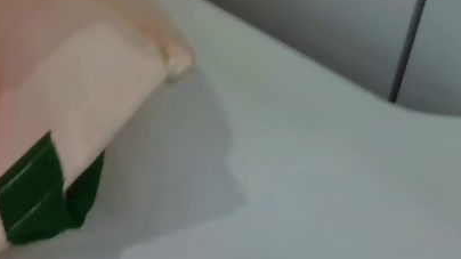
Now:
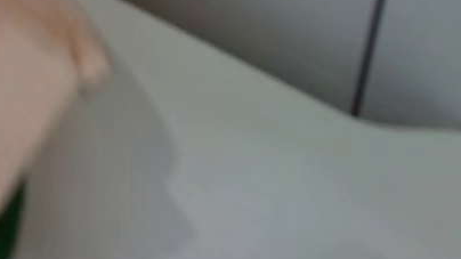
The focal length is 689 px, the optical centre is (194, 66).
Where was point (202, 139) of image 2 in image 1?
[256, 118]
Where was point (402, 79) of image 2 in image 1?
[437, 76]
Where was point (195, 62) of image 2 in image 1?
[253, 51]
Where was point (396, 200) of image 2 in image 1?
[424, 181]
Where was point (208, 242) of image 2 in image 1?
[257, 205]
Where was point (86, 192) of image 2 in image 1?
[154, 156]
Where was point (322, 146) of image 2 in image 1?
[361, 131]
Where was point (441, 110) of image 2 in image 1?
out of view
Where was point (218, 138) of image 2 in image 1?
[270, 118]
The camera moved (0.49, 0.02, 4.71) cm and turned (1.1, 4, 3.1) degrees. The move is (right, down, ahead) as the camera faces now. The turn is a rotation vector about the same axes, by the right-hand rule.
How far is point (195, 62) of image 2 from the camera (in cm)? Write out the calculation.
Same point in image 1: (253, 51)
Lens distortion: small
Without the rotation = (253, 51) rotated by (-1.1, -4, -3.1) degrees = (204, 62)
Shift in x = 204 - 195 = 9 px, too small to triangulate
Depth by eye: about 33.9 cm
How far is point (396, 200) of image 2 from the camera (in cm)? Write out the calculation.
Same point in image 1: (424, 181)
Lens distortion: small
Without the rotation = (424, 181) rotated by (-1.1, -4, -3.1) degrees = (378, 181)
Shift in y = 181 - 200 = -19 px
Pixels from centre = 181 - 66 = 115 px
Depth = (focal length * move down - pixels from centre * move ahead) / shift = (689 * 0.02 - 115 * 4.71) / (-19) = (13.78 - 541.65) / (-19) = -527.87 / (-19) = 27.8 cm
